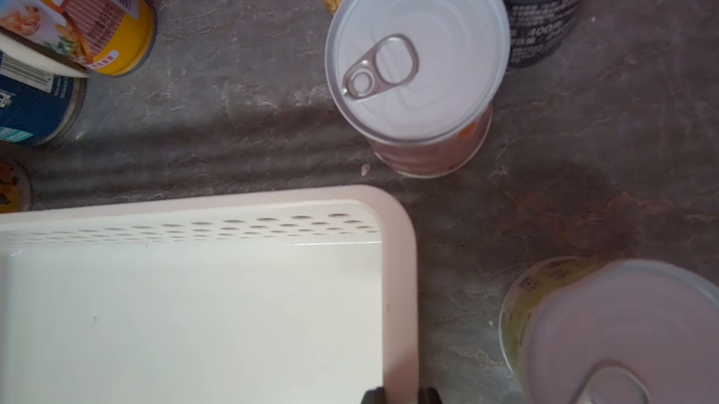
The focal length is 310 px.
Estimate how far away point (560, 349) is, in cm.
10.9
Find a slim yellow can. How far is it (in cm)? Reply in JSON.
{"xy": [71, 7], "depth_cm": 18.3}
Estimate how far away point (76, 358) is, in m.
0.215
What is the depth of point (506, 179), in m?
0.175
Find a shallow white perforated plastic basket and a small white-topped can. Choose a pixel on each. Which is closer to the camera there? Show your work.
Shallow white perforated plastic basket: pixel (183, 336), depth ≈ 19.9 cm
Small white-topped can: pixel (418, 31), depth ≈ 12.6 cm
Comparison: 12.6 < 19.9
Closer: small white-topped can
